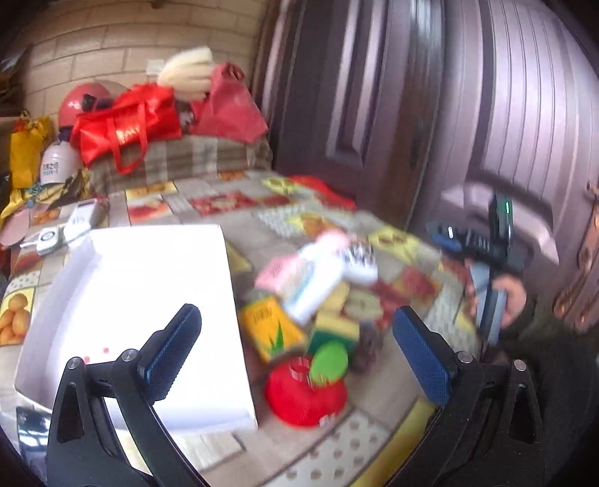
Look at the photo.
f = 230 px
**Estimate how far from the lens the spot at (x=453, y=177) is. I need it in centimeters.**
About 61.0 cm.

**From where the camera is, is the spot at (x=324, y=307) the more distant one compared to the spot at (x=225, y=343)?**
Yes.

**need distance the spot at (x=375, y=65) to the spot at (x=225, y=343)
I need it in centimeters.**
About 101.8 cm.

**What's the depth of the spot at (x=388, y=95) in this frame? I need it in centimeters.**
About 68.0 cm.

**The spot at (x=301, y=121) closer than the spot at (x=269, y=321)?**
No.

